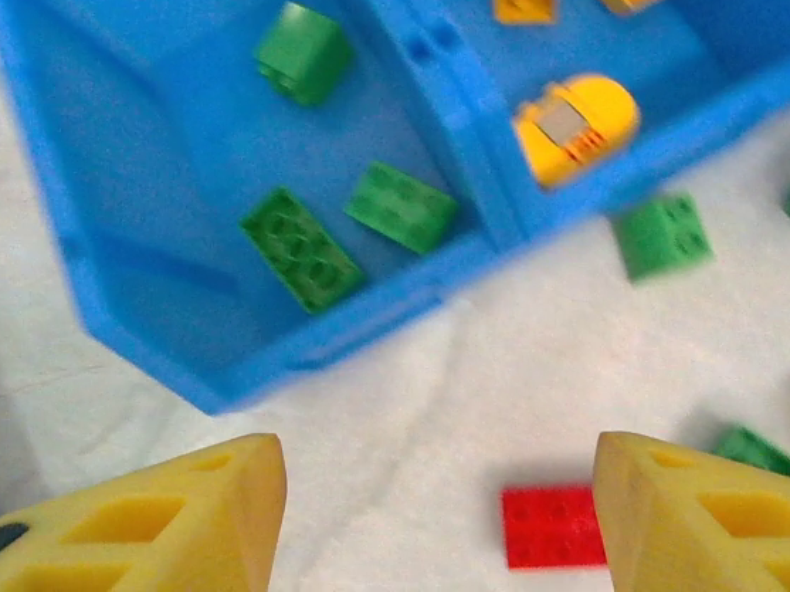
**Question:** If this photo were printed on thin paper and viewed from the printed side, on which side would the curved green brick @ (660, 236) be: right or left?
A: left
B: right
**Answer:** B: right

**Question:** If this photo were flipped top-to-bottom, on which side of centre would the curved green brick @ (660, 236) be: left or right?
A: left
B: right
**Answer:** B: right

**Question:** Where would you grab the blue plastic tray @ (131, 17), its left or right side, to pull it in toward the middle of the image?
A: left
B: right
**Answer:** B: right

